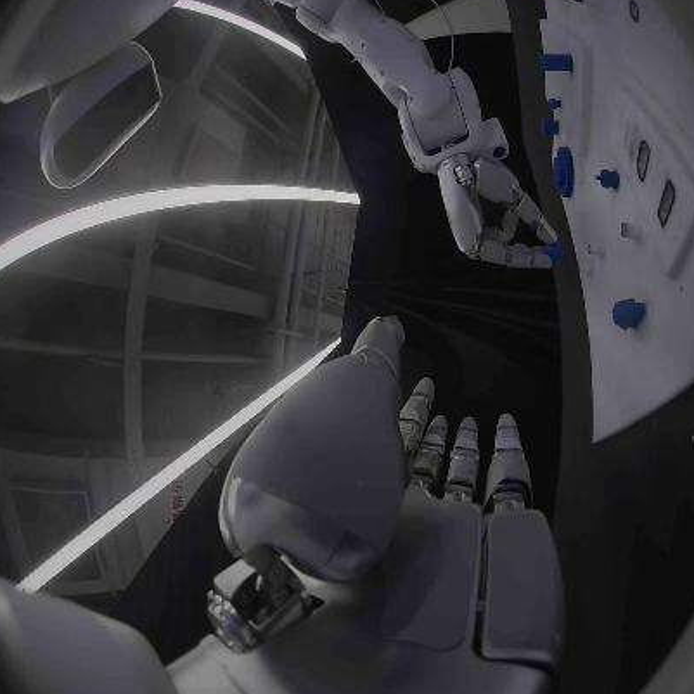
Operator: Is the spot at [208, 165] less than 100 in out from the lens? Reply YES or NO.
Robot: YES
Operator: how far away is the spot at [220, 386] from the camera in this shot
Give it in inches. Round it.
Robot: approx. 88 in
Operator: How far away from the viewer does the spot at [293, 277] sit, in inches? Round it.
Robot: approx. 96 in
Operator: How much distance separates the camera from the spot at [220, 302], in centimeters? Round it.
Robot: approx. 201 cm
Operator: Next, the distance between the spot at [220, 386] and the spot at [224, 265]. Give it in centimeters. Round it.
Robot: approx. 97 cm
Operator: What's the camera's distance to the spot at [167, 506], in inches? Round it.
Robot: approx. 62 in
